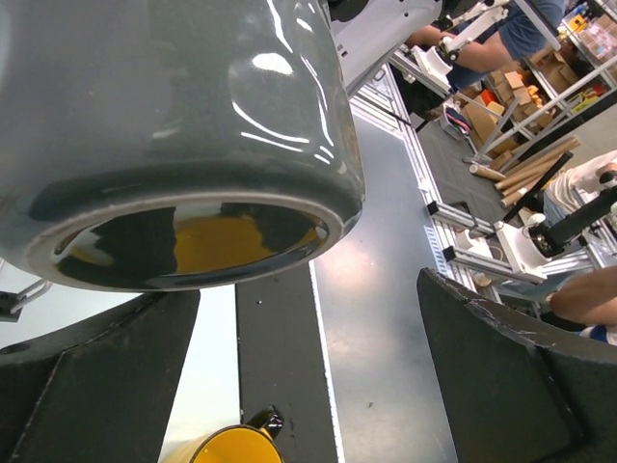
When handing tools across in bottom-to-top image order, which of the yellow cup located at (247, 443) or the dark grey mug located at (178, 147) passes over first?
the yellow cup

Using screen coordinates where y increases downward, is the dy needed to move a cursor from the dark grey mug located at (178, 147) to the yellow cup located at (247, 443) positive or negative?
positive

